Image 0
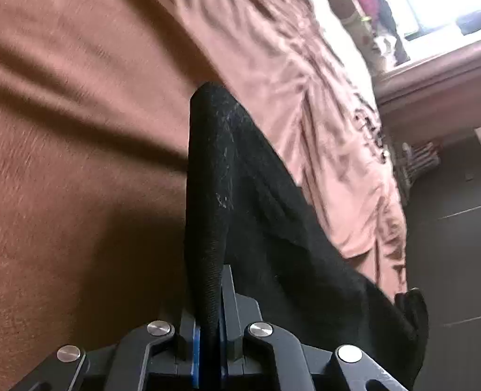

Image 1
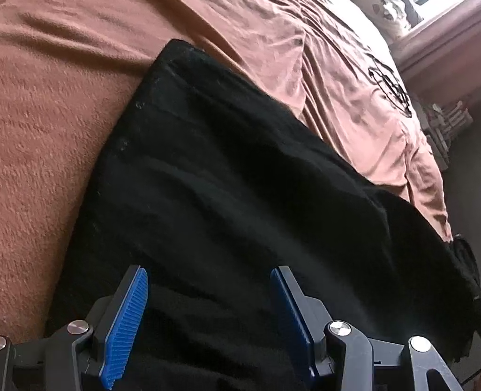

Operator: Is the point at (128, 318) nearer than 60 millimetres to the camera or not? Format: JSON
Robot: {"estimate": false}
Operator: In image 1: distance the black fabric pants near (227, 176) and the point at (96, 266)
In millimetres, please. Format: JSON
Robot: {"estimate_mm": 114}
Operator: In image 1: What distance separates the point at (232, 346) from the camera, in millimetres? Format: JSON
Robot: {"estimate_mm": 152}
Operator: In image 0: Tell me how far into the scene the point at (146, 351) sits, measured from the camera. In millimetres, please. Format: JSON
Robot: {"estimate_mm": 65}
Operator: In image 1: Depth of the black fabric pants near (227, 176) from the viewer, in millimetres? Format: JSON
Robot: {"estimate_mm": 211}
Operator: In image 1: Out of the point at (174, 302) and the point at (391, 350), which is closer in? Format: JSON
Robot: {"estimate": "point at (391, 350)"}
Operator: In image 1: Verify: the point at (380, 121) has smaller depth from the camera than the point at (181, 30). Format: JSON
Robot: {"estimate": false}
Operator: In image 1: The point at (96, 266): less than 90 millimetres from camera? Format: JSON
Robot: {"estimate": false}
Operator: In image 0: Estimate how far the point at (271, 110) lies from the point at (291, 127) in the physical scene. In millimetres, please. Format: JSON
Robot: {"estimate_mm": 45}
